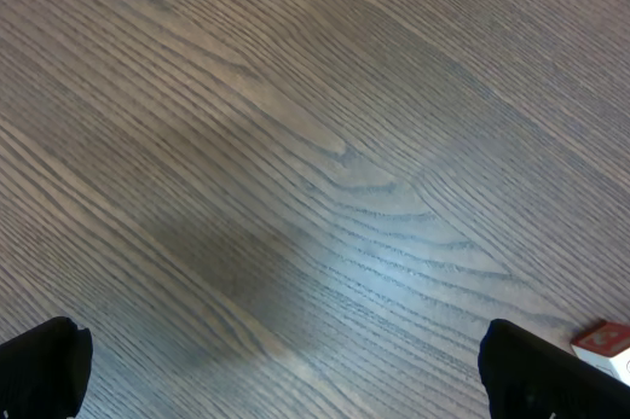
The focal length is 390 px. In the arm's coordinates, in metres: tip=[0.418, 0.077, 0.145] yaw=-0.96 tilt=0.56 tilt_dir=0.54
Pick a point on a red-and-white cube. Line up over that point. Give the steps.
Red-and-white cube: pixel (614, 347)
Spot straight below the gripper: (257, 280)
Error right in the image ≈ 0.205 m
Error up in the image ≈ -0.034 m
Image right, in the arm's axes = (cos(yaw), sin(yaw)) = (cos(-0.96), sin(-0.96)) = (0.574, -0.819)
Image up, in the arm's axes = (-sin(yaw), cos(yaw)) = (0.819, 0.574)
Move = error right * image right + error up * image up = 0.205 * (0.574, -0.819) + (-0.034) * (0.819, 0.574) = (0.090, -0.187) m
New position = tip + move = (0.418, 0.077) + (0.090, -0.187) = (0.508, -0.110) m
Length of the move = sqrt(0.090^2 + (-0.187)^2) = 0.208 m
Lined up before moving (within 0.02 m)? 0.208 >= 0.02, so no
